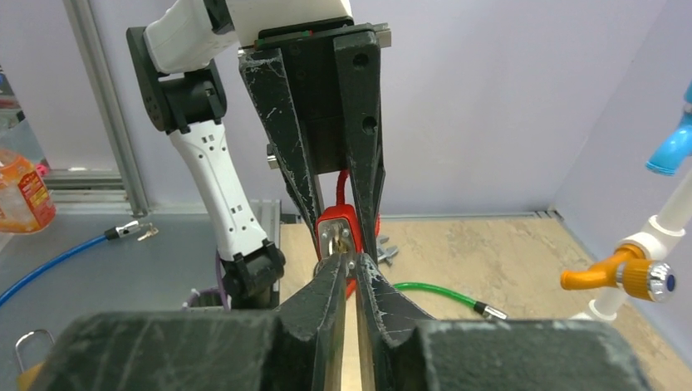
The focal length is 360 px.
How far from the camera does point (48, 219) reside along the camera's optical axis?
2.374ft

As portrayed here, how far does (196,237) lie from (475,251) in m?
0.60

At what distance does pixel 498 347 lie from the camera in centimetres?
3.1

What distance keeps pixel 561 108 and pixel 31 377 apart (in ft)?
3.49

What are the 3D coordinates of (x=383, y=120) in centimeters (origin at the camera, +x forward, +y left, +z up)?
(77.7, -8.0, 16.0)

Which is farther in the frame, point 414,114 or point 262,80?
point 414,114

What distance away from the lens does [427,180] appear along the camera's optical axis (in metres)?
0.89

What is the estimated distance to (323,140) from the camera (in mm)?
226

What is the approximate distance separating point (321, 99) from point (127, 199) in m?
0.77

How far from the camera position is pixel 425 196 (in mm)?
918

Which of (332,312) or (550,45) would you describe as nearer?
(332,312)

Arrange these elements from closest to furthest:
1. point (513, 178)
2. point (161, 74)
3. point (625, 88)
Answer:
point (161, 74) < point (625, 88) < point (513, 178)

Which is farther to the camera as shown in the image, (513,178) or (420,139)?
(513,178)

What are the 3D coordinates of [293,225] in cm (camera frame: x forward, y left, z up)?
(81.4, 11.7, -6.7)

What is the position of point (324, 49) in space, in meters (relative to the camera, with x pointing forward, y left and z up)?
(0.181, 0.011, 0.073)

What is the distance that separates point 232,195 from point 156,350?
19.77 inches

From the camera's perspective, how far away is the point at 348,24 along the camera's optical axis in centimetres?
18.6

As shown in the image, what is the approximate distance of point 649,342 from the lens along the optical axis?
644 millimetres

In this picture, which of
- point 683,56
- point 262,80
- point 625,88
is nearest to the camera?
point 262,80

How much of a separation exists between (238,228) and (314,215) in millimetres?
350

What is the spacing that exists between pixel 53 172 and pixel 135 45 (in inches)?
28.60

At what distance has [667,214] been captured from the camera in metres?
0.38

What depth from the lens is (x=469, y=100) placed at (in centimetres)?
77.2
